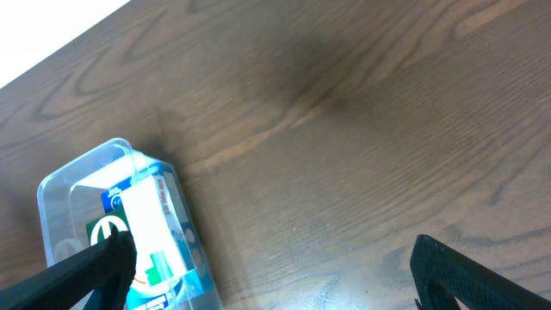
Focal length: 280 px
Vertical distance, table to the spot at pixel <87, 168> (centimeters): 8.4
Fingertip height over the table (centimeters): 24.5
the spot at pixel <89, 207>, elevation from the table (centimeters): 4.7
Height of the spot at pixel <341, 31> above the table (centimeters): 0.0
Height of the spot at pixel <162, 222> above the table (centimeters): 5.9
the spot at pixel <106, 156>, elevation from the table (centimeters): 9.0
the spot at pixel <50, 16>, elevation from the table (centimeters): 4.8
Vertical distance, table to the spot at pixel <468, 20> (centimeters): 0.0
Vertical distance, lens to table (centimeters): 34.1
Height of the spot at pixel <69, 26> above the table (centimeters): 1.9
